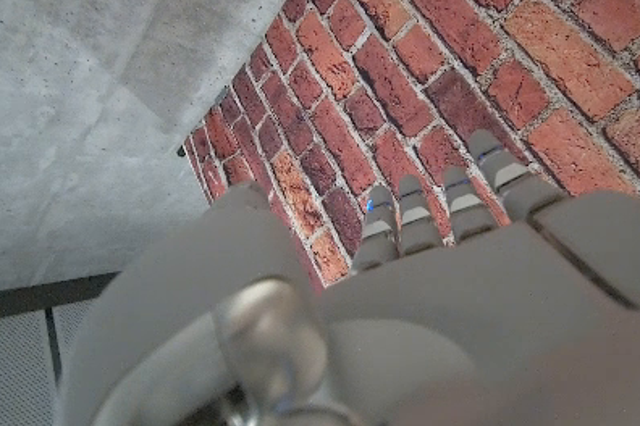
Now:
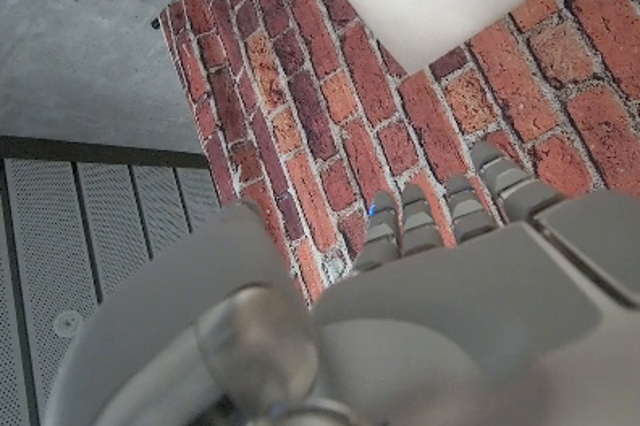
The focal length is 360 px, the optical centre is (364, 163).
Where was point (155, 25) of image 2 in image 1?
[181, 152]
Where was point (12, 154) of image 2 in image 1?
[59, 301]
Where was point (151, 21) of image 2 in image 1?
[176, 149]
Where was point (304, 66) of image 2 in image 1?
[337, 183]
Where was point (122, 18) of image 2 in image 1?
[149, 153]
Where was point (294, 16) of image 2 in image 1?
[317, 130]
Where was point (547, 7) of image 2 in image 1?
[619, 89]
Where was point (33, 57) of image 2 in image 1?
[69, 208]
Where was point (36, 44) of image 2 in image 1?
[71, 196]
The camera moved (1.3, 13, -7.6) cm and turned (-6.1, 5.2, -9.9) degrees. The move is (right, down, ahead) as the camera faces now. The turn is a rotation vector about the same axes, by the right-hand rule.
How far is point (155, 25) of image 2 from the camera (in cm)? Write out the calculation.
In image 1: (181, 152)
Lens distortion: small, but non-square pixels can throw off triangulation
Depth by eye ~ 99.3 cm
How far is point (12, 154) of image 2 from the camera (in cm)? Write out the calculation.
In image 1: (59, 301)
Lens distortion: small, but non-square pixels can throw off triangulation
Depth by eye ~ 115.5 cm
